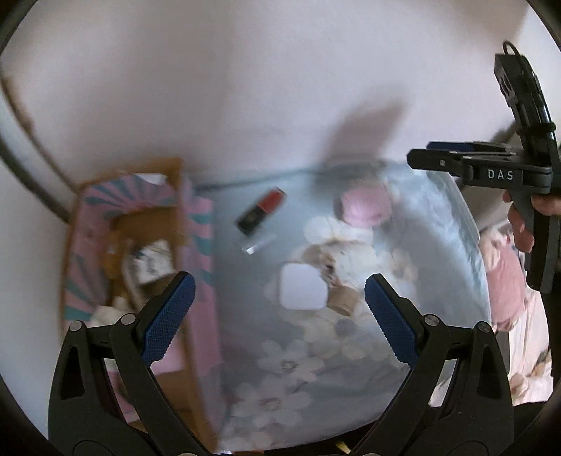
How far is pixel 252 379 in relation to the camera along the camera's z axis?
0.701ft

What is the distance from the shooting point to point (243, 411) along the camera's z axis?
0.638 feet

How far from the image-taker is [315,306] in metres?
0.261

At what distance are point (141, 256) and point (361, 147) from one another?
38.6 cm

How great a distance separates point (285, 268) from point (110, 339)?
0.782 feet

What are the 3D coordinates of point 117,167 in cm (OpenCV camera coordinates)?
(-23.0, -9.0, 23.5)

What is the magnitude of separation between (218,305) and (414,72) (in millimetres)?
414

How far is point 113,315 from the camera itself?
186mm

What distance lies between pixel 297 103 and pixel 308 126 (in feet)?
0.145

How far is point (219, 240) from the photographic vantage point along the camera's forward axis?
0.952 feet

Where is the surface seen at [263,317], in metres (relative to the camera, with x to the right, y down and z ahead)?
(-0.020, 0.108, 0.250)

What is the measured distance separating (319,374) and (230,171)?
12.40 inches

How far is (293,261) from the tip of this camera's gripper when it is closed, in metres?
0.158

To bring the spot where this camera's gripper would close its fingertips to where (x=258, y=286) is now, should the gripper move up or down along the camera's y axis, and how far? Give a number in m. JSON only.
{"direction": "down", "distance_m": 0.037}

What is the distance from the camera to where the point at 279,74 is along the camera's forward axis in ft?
0.648

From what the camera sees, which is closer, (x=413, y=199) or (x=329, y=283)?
(x=329, y=283)

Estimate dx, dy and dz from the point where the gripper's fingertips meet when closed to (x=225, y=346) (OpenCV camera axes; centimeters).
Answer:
(-6.4, 10.5, 9.7)

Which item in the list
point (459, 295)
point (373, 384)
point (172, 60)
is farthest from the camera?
point (459, 295)

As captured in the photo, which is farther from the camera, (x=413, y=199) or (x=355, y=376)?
(x=413, y=199)

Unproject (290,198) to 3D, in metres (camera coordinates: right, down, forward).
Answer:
(0.018, -0.049, 0.334)

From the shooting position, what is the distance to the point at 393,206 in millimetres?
349

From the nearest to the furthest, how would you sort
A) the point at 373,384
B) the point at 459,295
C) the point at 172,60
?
the point at 172,60
the point at 373,384
the point at 459,295

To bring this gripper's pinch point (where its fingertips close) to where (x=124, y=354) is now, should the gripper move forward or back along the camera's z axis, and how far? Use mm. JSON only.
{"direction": "back", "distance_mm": 82}

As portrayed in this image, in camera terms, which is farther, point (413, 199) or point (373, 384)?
point (413, 199)

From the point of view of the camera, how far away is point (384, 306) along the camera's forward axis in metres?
0.085

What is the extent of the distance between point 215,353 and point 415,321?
229 mm

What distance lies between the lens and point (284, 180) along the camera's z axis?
1.145ft
